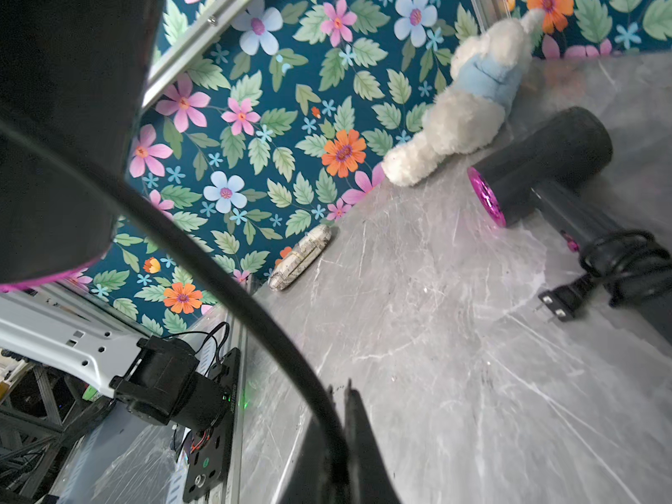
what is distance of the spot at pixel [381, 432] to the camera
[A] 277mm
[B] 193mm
[A] 277mm
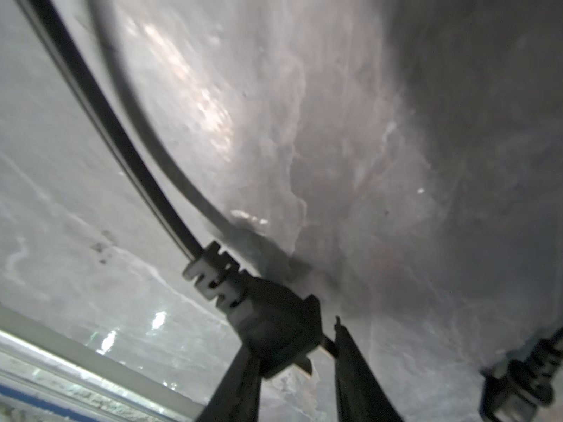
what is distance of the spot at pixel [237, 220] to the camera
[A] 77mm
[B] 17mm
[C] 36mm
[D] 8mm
[A] 77mm
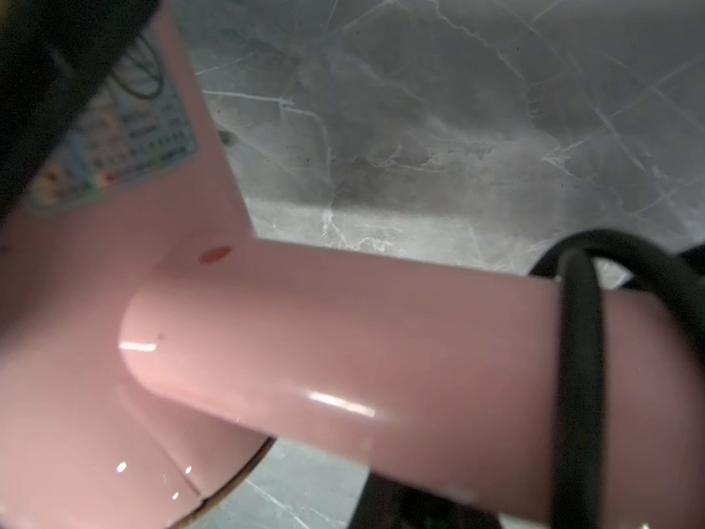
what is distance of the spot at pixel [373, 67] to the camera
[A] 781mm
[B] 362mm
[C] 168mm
[C] 168mm
